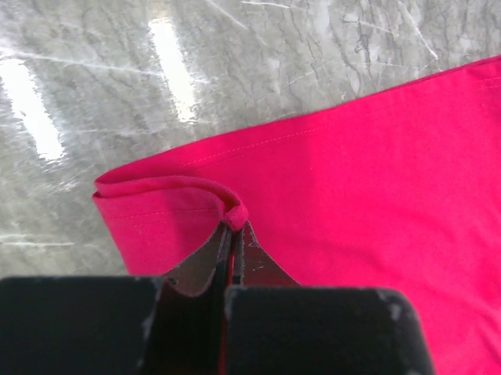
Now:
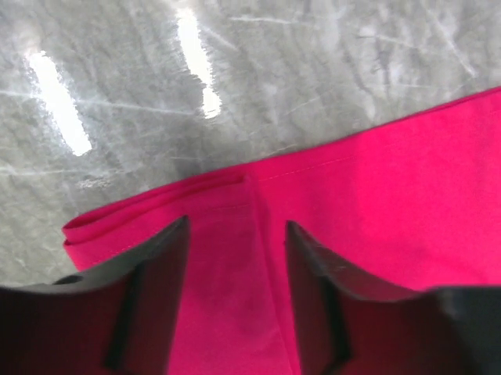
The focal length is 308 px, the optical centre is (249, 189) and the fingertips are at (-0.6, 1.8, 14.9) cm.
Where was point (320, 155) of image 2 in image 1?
[303, 124]
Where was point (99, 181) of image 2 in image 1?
[128, 140]
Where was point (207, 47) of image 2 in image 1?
[221, 25]
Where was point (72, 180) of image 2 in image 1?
[104, 138]
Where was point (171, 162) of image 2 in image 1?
[191, 124]
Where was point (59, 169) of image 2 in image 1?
[93, 129]
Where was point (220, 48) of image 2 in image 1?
[232, 26]
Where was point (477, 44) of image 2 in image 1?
[437, 31]
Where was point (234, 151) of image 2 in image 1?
[244, 116]
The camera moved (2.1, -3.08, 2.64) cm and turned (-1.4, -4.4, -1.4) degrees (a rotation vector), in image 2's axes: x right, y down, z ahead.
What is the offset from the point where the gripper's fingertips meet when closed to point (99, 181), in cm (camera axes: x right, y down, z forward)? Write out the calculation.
Same point in image 1: (128, 140)
Lens distortion: small
Corrected for the turn = (128, 140) rotated by (1.4, 4.4, 1.4) degrees = (155, 131)
Disparity in x = 155 - 99 = 56 px
Pixels from centre = 155 - 249 = -94 px
Depth = (focal length × move right - pixels from centre × move ahead) / disparity = (308 × 2.1 - (-94) × 2.64) / 56 = (646.8 - (-248.16)) / 56 = 894.96 / 56 = 16.0 cm
Right of the camera = (x - centre x) × depth / focal length = (99 - 249) × 16.0 / 308 = -7.8 cm
Down from the camera = (y - centre y) × depth / focal length = (181 - 189) × 16.0 / 308 = -0.4 cm
Offset = (right, down, depth) - fingertips = (-7.8, -0.4, 16.0) - (-0.6, 1.8, 14.9) = (-7.2, -2.2, 1.1) cm
Between the fingers? no
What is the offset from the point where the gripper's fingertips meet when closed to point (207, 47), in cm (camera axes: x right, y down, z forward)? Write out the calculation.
Same point in image 1: (221, 25)
Lens distortion: small
Corrected for the turn = (221, 25) rotated by (1.4, 4.4, 1.4) degrees = (249, 15)
Disparity in x = 249 - 207 = 42 px
Pixels from centre = 249 - 249 = 0 px
Depth = (focal length × move right - pixels from centre × move ahead) / disparity = (308 × 2.1 - 0 × 2.64) / 42 = (646.8 - 0) / 42 = 646.8 / 42 = 15.4 cm
Right of the camera = (x - centre x) × depth / focal length = (207 - 249) × 15.4 / 308 = -2.1 cm
Down from the camera = (y - centre y) × depth / focal length = (47 - 189) × 15.4 / 308 = -7.1 cm
Offset = (right, down, depth) - fingertips = (-2.1, -7.1, 15.4) - (-0.6, 1.8, 14.9) = (-1.5, -8.9, 0.5) cm
Between the fingers? no
